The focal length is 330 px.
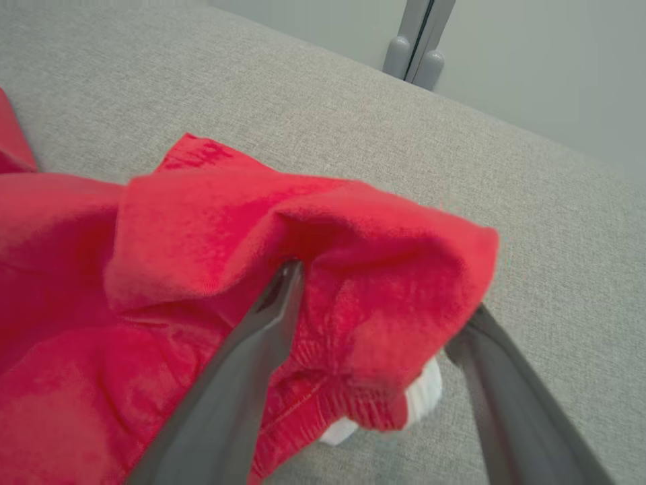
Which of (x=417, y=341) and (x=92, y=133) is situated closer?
(x=417, y=341)

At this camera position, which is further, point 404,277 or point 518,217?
point 518,217

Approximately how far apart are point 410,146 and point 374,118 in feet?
0.126

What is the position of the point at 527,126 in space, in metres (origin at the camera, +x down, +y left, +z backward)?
(-0.227, -0.398, -0.609)

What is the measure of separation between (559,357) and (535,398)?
159 millimetres

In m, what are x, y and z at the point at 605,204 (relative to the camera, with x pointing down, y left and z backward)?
(-0.032, -0.241, -0.258)

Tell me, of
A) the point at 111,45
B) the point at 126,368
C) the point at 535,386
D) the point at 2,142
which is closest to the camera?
the point at 535,386

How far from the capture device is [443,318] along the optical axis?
0.068 m

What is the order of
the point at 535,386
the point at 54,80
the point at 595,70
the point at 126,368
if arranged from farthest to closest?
1. the point at 595,70
2. the point at 54,80
3. the point at 126,368
4. the point at 535,386

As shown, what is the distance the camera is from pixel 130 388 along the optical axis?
0.125m

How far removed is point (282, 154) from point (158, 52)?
142mm

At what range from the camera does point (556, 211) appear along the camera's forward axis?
0.789 feet

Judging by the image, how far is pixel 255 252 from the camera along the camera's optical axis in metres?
0.092

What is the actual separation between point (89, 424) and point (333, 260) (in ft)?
0.343

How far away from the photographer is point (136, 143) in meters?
0.216

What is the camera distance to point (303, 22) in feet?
2.086

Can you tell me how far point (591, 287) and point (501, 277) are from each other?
0.071 meters

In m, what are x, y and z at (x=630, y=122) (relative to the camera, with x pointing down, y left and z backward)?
(-0.214, -0.545, -0.526)

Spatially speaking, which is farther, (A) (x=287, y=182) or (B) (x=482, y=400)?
(A) (x=287, y=182)

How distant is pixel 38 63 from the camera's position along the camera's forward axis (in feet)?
0.798

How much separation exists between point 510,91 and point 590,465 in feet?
2.244

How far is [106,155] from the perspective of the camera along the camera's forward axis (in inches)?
8.22

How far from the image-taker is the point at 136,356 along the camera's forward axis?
13.0 cm
